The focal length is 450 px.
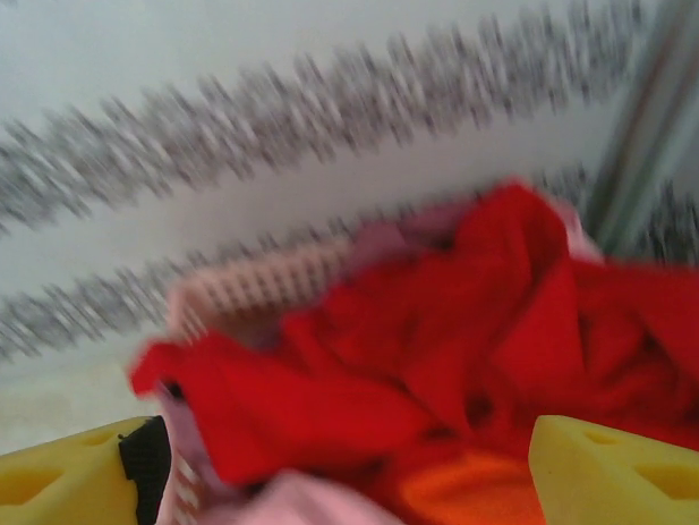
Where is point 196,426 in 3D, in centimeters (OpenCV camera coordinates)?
(-9.2, 9.8, 26.3)

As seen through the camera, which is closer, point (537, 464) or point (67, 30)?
point (537, 464)

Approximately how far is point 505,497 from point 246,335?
262 mm

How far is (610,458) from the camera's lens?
0.07 m

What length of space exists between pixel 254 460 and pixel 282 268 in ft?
0.55

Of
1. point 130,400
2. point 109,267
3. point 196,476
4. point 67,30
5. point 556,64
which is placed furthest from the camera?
point 130,400

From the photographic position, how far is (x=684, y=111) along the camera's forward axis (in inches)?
12.50

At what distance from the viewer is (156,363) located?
0.30 m

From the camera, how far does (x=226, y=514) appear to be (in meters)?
0.25

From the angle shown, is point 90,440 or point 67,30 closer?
point 90,440

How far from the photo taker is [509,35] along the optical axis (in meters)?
0.29

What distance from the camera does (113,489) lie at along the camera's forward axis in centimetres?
7.3

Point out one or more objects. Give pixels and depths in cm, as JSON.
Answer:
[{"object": "basket", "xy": [256, 282], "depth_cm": 38.3}, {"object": "red t-shirt", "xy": [437, 367], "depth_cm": 26.0}, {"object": "pink t-shirt", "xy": [301, 509], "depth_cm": 22.0}]

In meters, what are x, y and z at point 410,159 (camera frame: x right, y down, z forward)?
(0.047, -0.079, 0.343)

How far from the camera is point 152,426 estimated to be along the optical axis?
0.283 feet

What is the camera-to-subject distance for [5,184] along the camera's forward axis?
0.944 feet

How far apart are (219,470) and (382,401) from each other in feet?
0.34

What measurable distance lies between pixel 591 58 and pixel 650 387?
223mm
